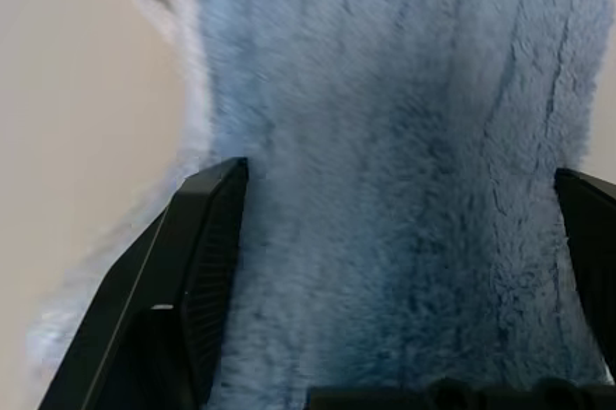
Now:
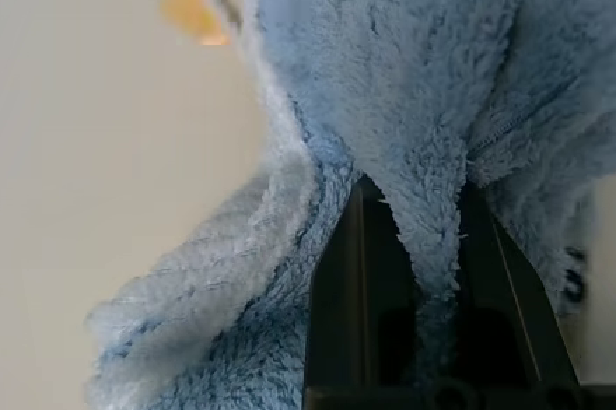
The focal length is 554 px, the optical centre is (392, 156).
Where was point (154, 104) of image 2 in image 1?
out of view
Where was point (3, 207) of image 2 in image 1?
out of view
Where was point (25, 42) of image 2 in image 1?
out of view
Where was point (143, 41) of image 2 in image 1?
out of view
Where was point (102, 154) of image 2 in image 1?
out of view
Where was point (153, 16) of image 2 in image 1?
out of view
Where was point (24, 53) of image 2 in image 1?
out of view
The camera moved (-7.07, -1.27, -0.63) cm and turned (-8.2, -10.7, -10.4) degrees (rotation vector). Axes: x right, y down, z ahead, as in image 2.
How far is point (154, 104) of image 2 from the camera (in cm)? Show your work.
In image 1: out of view, so can't triangulate
Depth ≈ 18.9 cm
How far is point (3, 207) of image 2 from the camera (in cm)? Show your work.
In image 1: out of view, so can't triangulate
Depth ≈ 18.6 cm
